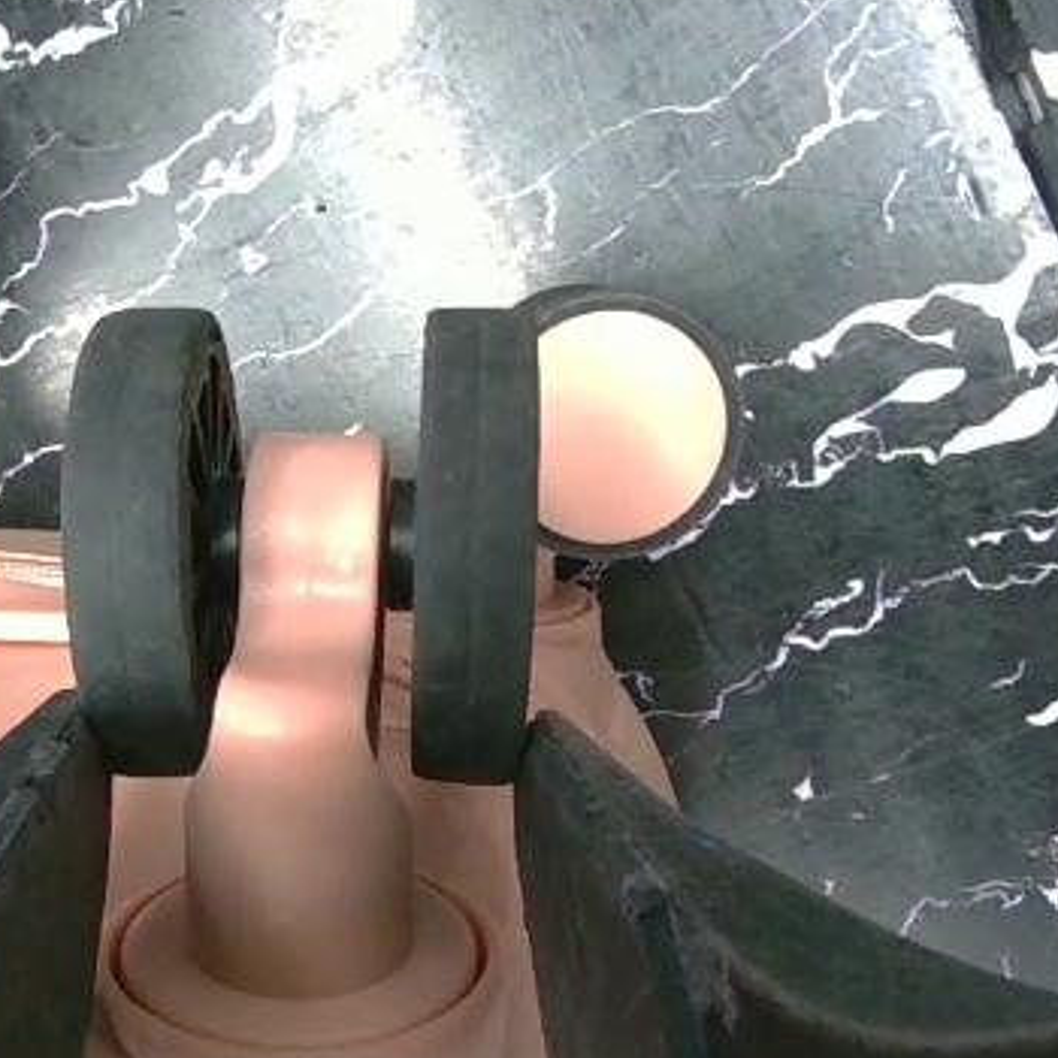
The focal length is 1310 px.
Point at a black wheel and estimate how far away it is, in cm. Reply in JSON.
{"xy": [149, 497], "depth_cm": 12.9}
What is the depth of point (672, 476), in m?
0.250
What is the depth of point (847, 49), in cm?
27.8
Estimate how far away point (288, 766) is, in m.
0.128
